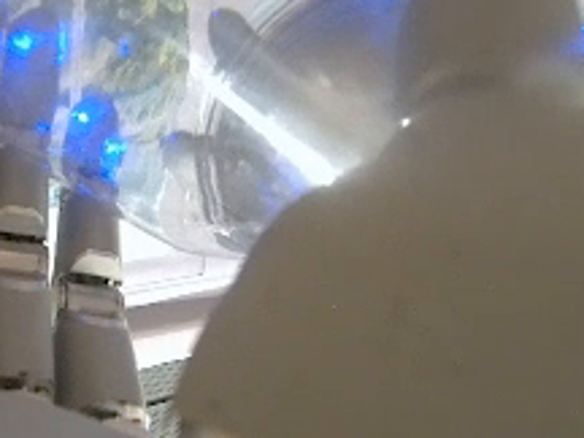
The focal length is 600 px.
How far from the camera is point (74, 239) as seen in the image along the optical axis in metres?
0.12

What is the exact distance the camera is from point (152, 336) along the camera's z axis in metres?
0.91

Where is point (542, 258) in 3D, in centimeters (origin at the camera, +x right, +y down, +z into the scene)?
(2.2, 0.4, 6.6)

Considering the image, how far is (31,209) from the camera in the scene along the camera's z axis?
4.34 inches

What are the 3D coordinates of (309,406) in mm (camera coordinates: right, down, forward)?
(1, 16, 58)

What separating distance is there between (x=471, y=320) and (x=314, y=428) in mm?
17

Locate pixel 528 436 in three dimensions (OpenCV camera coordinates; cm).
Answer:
(1.9, 1.7, 5.8)

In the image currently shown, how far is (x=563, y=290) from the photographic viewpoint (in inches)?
2.55

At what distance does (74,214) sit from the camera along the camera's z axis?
11.9 cm

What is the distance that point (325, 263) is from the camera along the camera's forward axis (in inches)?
2.60

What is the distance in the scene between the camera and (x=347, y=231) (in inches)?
2.68

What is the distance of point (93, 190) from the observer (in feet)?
0.40

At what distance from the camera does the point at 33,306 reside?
0.340 ft
